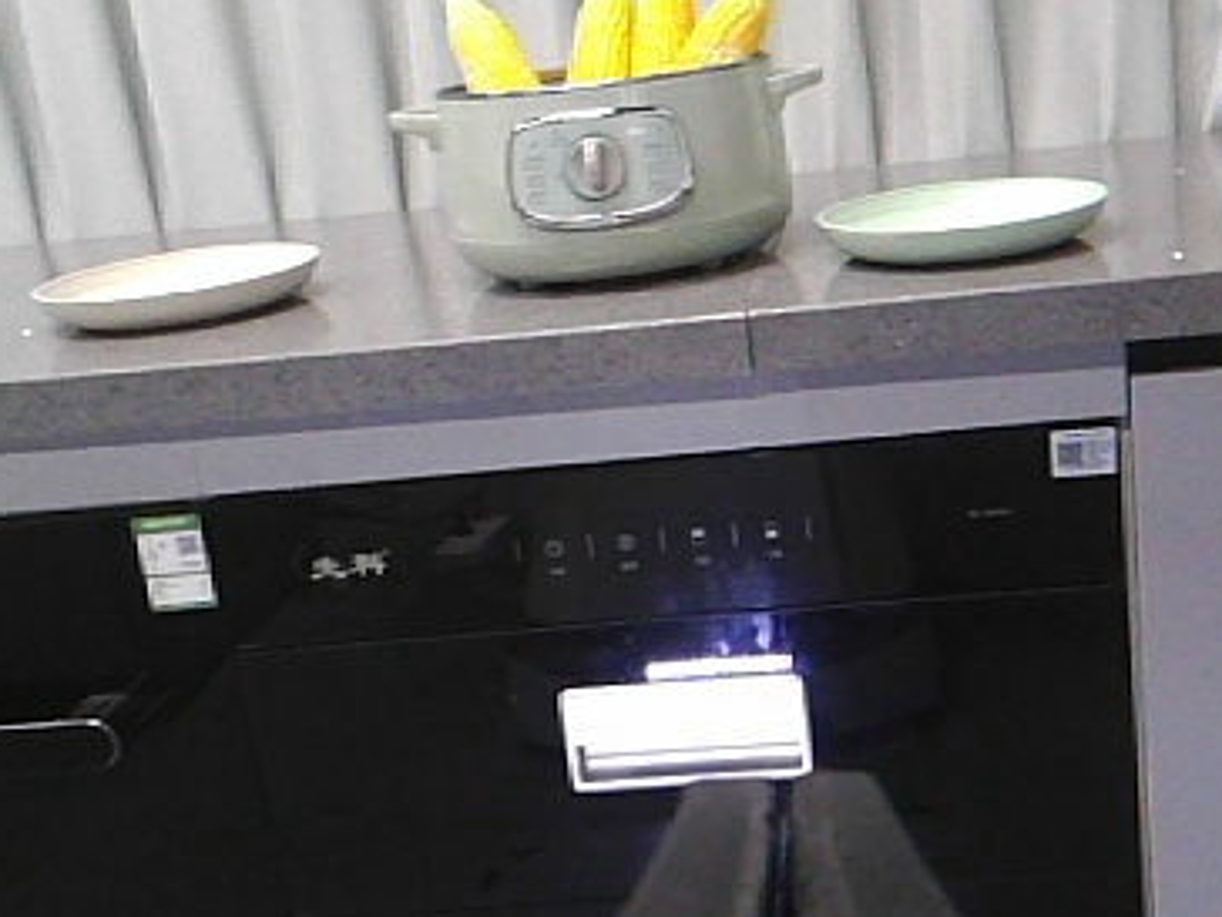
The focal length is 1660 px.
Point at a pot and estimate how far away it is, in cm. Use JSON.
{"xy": [656, 172], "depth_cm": 115.0}
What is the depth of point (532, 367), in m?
1.036
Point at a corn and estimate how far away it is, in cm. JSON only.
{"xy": [491, 55], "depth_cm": 129.5}
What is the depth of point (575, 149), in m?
1.144
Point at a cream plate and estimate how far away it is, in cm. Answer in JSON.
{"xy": [945, 223], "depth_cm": 117.6}
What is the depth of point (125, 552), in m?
1.098
